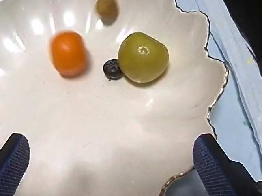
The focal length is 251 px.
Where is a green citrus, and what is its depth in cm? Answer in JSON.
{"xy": [142, 56], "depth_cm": 22.2}
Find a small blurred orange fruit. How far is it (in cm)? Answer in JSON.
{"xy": [68, 53], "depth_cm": 23.9}
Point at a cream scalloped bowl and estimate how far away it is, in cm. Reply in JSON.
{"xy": [66, 119], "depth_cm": 23.7}
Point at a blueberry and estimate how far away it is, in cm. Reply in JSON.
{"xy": [113, 68], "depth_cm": 25.1}
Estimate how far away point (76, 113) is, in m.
0.24
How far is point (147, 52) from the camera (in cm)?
22.1
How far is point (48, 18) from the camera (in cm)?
29.7
